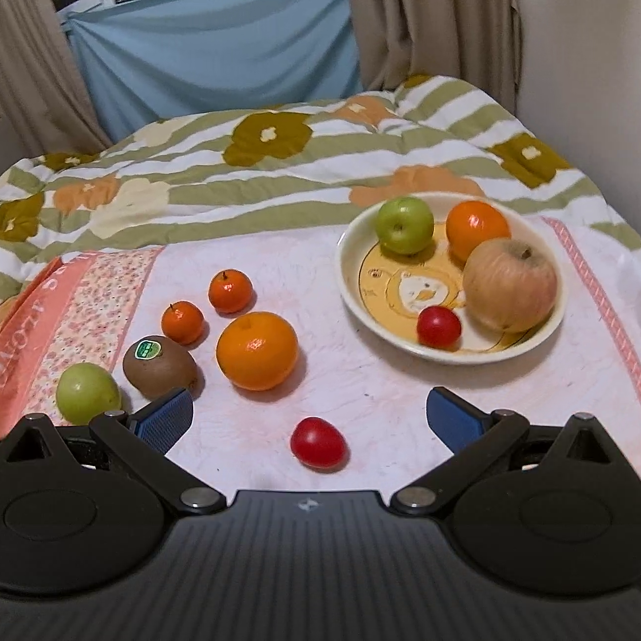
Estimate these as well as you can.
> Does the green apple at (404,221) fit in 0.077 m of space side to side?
yes
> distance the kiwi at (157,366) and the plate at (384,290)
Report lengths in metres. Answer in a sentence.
The distance of the kiwi at (157,366) from the plate at (384,290) is about 0.193 m.
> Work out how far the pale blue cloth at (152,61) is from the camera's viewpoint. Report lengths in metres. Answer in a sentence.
The pale blue cloth at (152,61) has a depth from the camera of 1.185 m.
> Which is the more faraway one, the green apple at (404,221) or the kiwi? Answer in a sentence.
Between the kiwi and the green apple at (404,221), the one that lies farther from the camera is the green apple.
